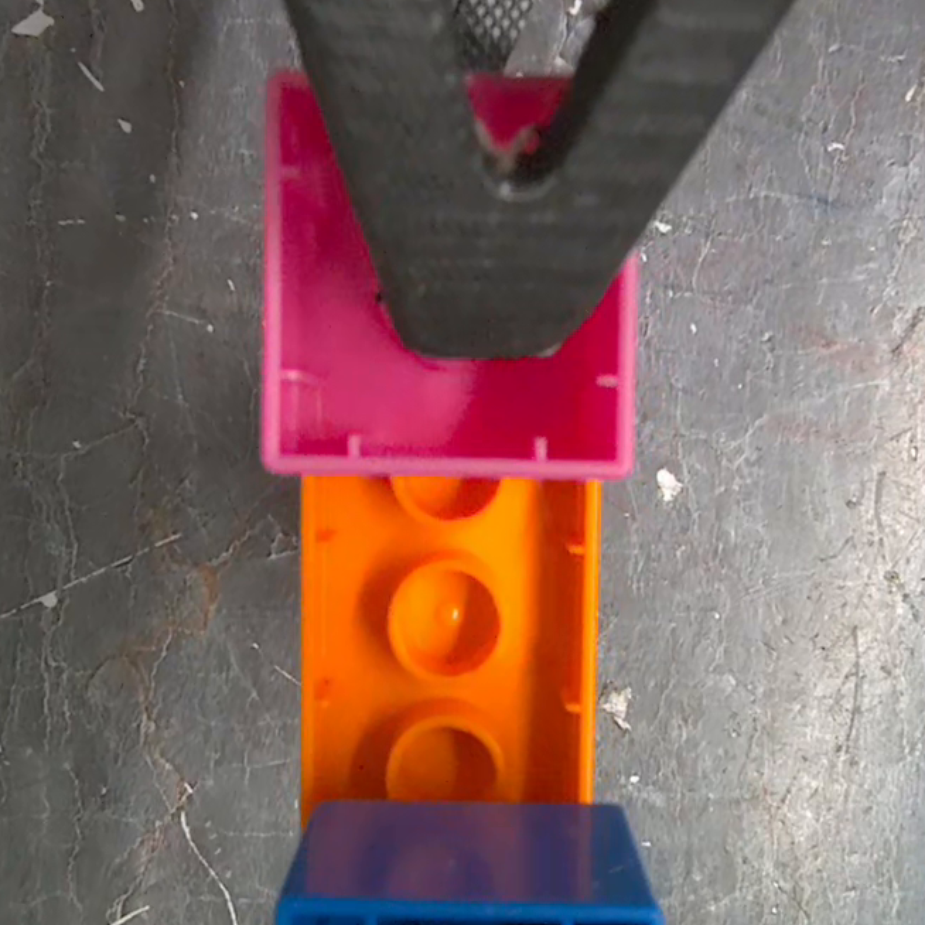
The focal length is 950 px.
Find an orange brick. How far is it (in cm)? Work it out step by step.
Position in the image: (447, 572)
Endpoints: (303, 648), (594, 648)
Apparent size = 594 - 303 = 291 px
Actual size: about 3.1 cm
Depth = focal length * actual size / apparent size = 950 * 3.1 / 291 = 10.1 cm
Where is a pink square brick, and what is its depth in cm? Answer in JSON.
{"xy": [372, 406], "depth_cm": 9.1}
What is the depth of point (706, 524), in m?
0.231
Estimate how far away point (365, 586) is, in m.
0.102
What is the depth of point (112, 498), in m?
0.231
